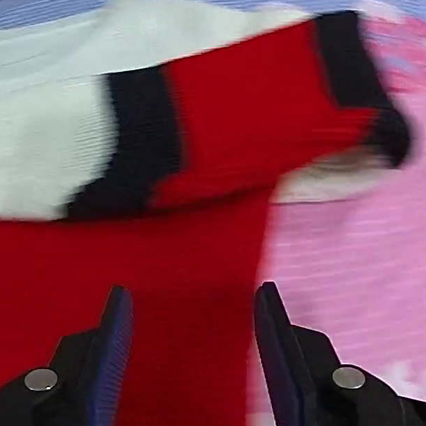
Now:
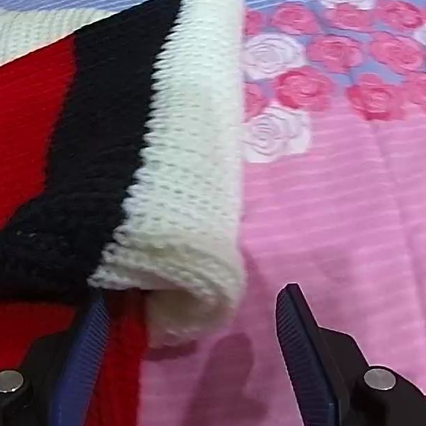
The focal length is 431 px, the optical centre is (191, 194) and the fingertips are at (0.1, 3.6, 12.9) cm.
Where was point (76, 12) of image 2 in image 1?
[192, 3]
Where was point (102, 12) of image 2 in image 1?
[215, 8]
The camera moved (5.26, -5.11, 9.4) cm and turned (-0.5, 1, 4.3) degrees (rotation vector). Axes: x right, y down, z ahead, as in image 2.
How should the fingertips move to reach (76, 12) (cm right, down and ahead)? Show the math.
In image 1: (192, 3)
Lens distortion: too large to triangulate
Estimated depth ≈ 24.9 cm
Right of the camera ≈ -7.3 cm
Down from the camera ≈ -11.5 cm
From the fingertips = (right, down, depth) − fingertips = (-7.3, -11.5, 24.9) − (0.1, 3.6, 12.9) = (-7.4, -15.1, 12.0) cm
If I closed now, would that point be between the fingertips? no
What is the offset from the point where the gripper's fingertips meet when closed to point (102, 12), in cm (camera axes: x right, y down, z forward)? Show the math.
In image 1: (215, 8)
Lens distortion: too large to triangulate
Estimated depth ≈ 24.3 cm
Right of the camera ≈ -5.4 cm
Down from the camera ≈ -11.1 cm
From the fingertips = (right, down, depth) − fingertips = (-5.4, -11.1, 24.3) − (0.1, 3.6, 12.9) = (-5.5, -14.7, 11.4) cm
If I closed now, would that point be between the fingertips? no
